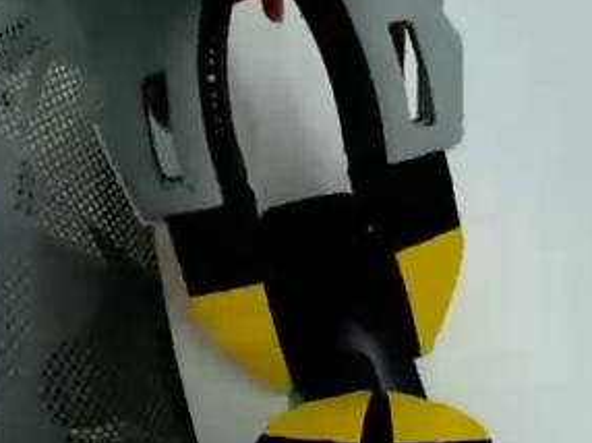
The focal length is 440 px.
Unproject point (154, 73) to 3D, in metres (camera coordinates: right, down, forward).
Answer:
(-0.033, -0.032, 0.090)

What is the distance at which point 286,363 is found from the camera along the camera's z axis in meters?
0.127

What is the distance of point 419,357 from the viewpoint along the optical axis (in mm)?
133

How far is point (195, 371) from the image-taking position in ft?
0.487

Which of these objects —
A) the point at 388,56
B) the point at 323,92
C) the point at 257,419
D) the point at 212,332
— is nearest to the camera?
the point at 388,56

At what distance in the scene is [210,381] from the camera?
14.7 centimetres

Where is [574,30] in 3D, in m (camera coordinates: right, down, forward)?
(0.154, -0.107, 0.191)

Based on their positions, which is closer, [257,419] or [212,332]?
[212,332]

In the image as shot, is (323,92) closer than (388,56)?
No

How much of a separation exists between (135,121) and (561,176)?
0.166 metres

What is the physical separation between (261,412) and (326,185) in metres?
0.089

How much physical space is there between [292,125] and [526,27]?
0.456 ft

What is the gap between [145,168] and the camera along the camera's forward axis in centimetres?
9.8

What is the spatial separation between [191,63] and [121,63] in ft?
0.054

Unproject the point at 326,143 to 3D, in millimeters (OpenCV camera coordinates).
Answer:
(12, -32, 176)

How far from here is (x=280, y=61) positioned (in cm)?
19.4

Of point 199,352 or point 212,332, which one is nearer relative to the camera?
point 212,332

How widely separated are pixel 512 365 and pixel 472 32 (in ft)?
0.528

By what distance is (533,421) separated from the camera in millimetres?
130

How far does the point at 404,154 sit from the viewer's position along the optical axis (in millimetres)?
103

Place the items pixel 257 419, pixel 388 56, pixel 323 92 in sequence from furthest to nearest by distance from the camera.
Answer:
pixel 323 92, pixel 257 419, pixel 388 56

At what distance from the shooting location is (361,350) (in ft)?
0.428
